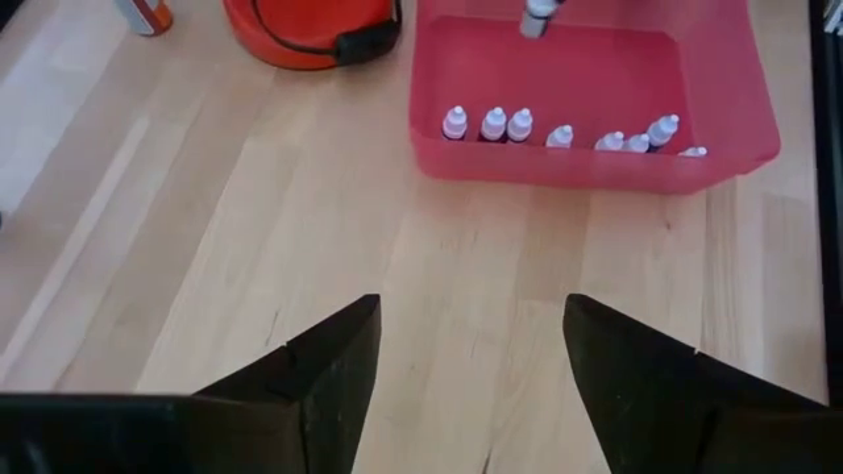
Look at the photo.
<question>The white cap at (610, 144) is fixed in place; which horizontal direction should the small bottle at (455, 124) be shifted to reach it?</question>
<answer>right</answer>
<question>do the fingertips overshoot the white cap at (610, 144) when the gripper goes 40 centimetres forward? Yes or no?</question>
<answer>yes</answer>
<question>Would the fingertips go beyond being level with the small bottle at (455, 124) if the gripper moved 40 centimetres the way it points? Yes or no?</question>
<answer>yes</answer>
